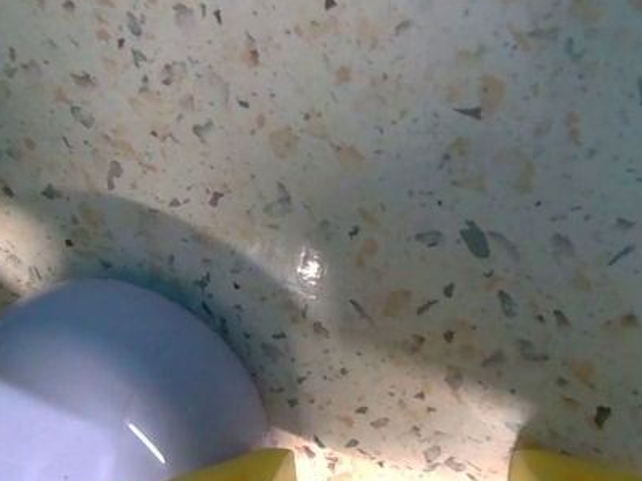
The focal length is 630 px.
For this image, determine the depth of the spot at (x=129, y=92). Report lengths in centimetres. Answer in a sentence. From the viewpoint of this photo, the spot at (x=129, y=92) is 9.1 centimetres away.
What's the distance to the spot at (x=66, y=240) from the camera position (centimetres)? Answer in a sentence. The spot at (x=66, y=240) lies at roughly 10.7 centimetres from the camera.
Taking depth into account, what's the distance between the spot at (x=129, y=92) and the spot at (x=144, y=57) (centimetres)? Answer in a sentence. The spot at (x=129, y=92) and the spot at (x=144, y=57) are 0.6 centimetres apart.
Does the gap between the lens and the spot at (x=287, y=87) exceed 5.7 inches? No.
